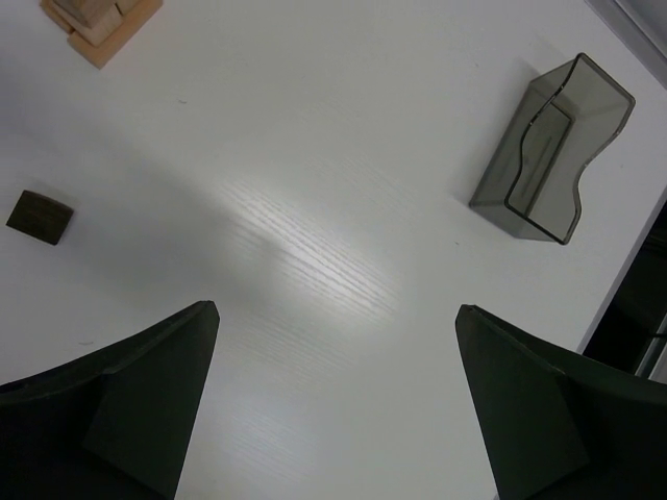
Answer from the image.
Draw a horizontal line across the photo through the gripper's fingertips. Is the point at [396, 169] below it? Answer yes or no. No.
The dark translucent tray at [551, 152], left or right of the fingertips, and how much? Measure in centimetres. 23.5 right
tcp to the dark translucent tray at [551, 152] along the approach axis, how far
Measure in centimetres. 29.2
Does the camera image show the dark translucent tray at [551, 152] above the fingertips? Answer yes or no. Yes.
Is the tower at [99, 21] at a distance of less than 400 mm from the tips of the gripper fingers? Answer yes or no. Yes.
